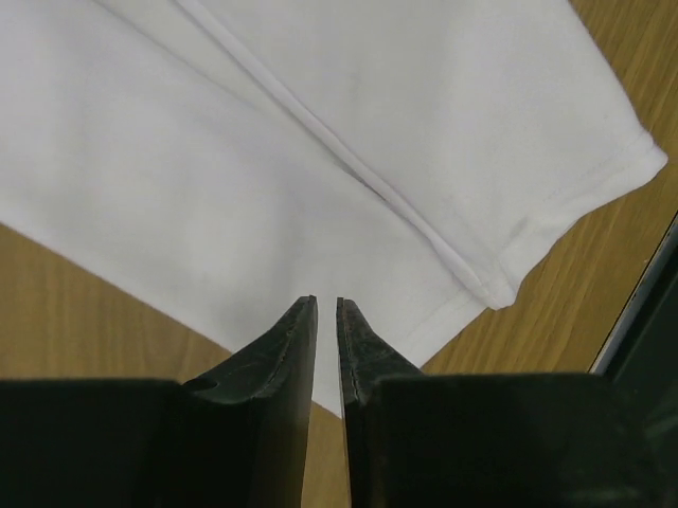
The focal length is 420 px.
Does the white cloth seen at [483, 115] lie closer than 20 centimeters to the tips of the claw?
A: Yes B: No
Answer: A
